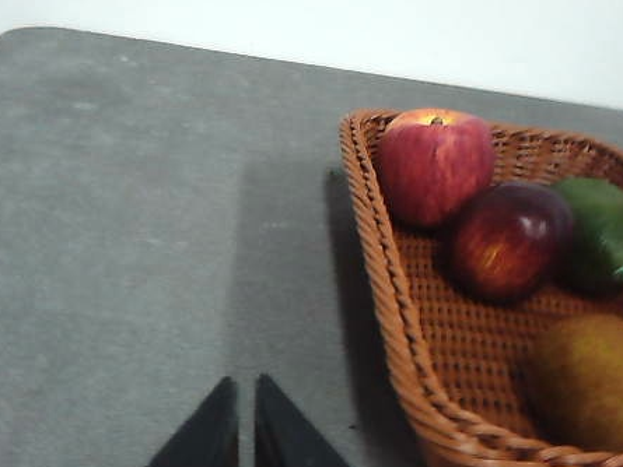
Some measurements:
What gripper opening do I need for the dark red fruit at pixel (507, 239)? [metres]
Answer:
0.068
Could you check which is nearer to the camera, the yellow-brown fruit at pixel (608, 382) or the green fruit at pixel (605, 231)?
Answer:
yellow-brown fruit
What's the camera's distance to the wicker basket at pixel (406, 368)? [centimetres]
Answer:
21.8
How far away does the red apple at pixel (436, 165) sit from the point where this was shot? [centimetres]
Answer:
36.2
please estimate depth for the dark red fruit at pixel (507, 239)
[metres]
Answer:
0.318
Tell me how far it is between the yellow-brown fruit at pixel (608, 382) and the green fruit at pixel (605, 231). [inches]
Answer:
4.6
